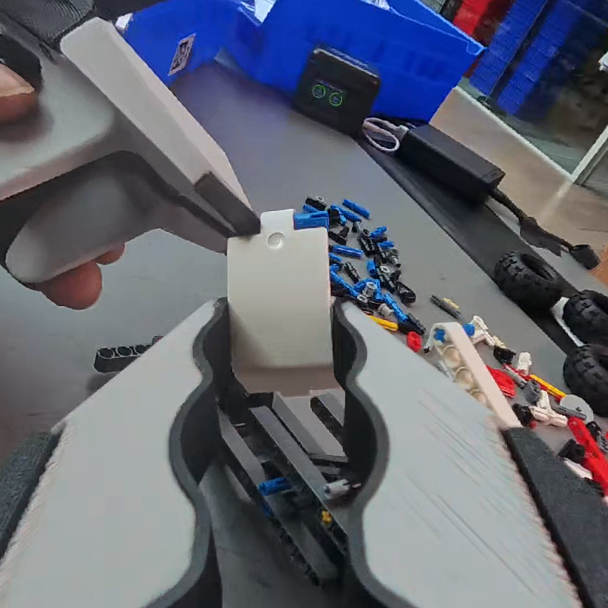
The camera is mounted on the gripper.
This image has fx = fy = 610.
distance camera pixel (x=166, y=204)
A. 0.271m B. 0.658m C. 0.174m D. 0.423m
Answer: C. 0.174m
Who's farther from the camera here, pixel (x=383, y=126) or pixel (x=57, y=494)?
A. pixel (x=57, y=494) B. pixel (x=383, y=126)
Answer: B. pixel (x=383, y=126)
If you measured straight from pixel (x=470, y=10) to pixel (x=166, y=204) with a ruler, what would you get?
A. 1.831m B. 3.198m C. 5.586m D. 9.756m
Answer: C. 5.586m
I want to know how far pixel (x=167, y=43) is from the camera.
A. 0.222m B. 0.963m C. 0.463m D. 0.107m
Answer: C. 0.463m
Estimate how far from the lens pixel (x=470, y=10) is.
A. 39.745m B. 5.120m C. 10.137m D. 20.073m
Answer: B. 5.120m
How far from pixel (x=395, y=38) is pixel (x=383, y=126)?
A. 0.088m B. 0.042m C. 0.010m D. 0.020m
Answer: A. 0.088m
